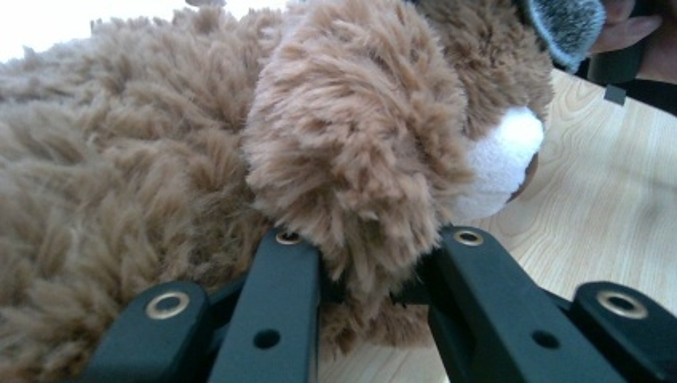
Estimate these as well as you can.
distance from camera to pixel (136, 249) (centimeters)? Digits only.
7
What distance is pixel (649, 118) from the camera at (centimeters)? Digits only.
36
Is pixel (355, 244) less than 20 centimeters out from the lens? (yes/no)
Yes
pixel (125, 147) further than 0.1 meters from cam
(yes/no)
No
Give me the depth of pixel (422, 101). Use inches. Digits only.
3
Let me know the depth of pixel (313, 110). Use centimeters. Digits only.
7
